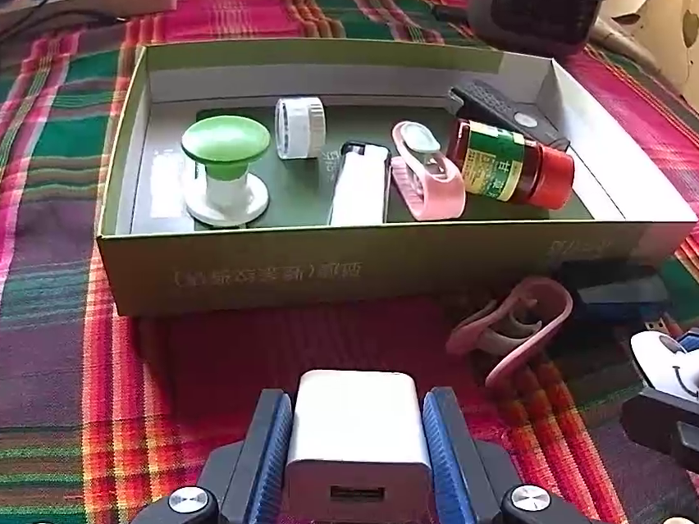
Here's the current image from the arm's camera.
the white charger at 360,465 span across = 2.9 centimeters.
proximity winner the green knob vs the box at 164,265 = The box.
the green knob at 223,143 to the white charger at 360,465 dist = 12.5 centimeters.
